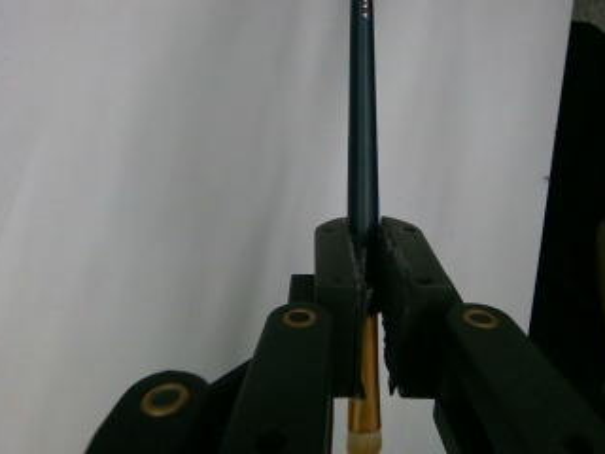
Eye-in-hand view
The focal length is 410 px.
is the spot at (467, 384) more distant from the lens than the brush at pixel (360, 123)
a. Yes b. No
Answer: b. No
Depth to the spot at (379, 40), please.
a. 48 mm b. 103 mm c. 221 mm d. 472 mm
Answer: c. 221 mm
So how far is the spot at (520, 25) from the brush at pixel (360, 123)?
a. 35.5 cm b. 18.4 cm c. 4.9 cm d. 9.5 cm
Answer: b. 18.4 cm
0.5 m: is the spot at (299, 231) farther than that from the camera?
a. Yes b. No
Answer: b. No
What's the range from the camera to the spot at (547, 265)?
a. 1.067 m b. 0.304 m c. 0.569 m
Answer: b. 0.304 m
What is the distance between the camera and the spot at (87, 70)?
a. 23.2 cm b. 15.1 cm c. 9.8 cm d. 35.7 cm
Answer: a. 23.2 cm
